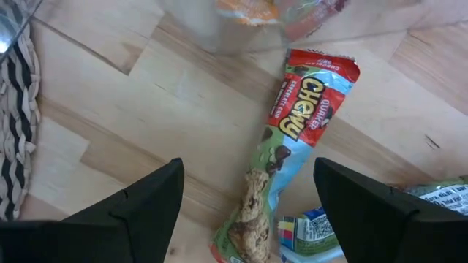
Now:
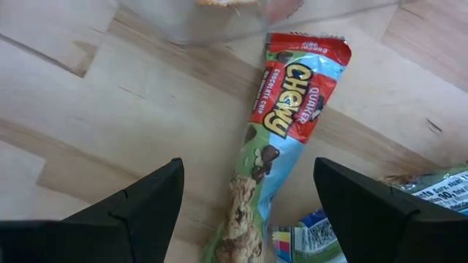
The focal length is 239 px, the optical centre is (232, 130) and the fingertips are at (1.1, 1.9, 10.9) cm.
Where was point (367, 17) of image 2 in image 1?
[378, 41]
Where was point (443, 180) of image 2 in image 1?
[435, 190]
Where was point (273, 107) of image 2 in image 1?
[288, 113]
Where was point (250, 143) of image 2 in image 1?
[266, 142]
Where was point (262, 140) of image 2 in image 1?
[277, 141]
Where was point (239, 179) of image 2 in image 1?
[254, 171]
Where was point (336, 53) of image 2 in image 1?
[346, 71]
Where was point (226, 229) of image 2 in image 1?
[239, 213]
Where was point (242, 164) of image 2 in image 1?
[258, 159]
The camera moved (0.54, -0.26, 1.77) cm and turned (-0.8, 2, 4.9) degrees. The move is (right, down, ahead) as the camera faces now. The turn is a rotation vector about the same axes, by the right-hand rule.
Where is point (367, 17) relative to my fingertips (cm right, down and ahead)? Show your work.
Same point in image 1: (378, 41)
Lens distortion: small
Without the rotation = (378, 41) rotated by (0.8, -2, -4.9) degrees = (359, 27)
Disparity in y = 27 − 17 = 10 px
Pixels from centre = 27 − 130 = -103 px
Depth = (focal length × move down − pixels from centre × move ahead) ÷ disparity = (239 × (-0.26) − (-103) × 1.77) ÷ 10 = (-62.14 − (-182.31)) ÷ 10 = 120.17 ÷ 10 = 12.0 cm
Right of the camera = (x − centre x) × depth ÷ focal length = (367 − 232) × 12.0 ÷ 239 = 6.8 cm
Down from the camera = (y − centre y) × depth ÷ focal length = (17 − 130) × 12.0 ÷ 239 = -5.7 cm
From the fingertips = (right, down, depth) − fingertips = (6.8, -5.7, 12.0) − (1.1, 1.9, 10.9) = (5.7, -7.6, 1.1) cm
If I closed now, would that point be between the fingertips? no
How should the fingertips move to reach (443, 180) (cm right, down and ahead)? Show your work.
Same point in image 1: (435, 190)
Lens distortion: small
Without the rotation = (435, 190) rotated by (0.8, -2, -4.9) degrees = (425, 168)
Disparity in x = 425 − 443 = -18 px
Pixels from centre = 425 − 232 = 193 px
Depth = (focal length × move right − pixels from centre × move ahead) ÷ disparity = (239 × 0.54 − 193 × 1.77) ÷ (-18) = (129.06 − 341.61) ÷ (-18) = -212.55 ÷ (-18) = 11.8 cm
Right of the camera ≈ 10.6 cm
Down from the camera ≈ 2.5 cm
From the fingertips = (right, down, depth) − fingertips = (10.6, 2.5, 11.8) − (1.1, 1.9, 10.9) = (9.5, 0.6, 0.9) cm
If I closed now, would that point be between the fingertips? no
